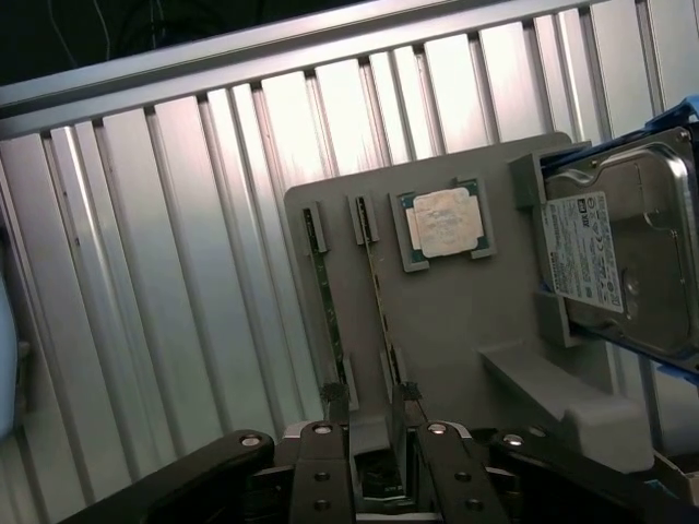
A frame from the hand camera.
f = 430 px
### Tell me how far into the scene the silver processor seen at (445, 224) sits, measured from the camera. In inches, please.
About 11.5 inches from the camera.

### What's the z-distance of the spot at pixel (135, 394) from the camera? In inches, please.
It's 12.8 inches away.

### Measured from the camera, is the spot at pixel (500, 324) farther than the hard drive seen at (623, 251)?
Yes

### Please determine how far apart the ram seen at (384, 317) and the hard drive seen at (623, 251) are. In inches, please.
Approximately 6.0 inches.

### Is it the spot at pixel (120, 447) or the spot at pixel (683, 350) that's farther from the camera?
the spot at pixel (120, 447)

### Quick one: depth of the ram seen at (384, 317)? In inches, please.
Its depth is about 12.0 inches.

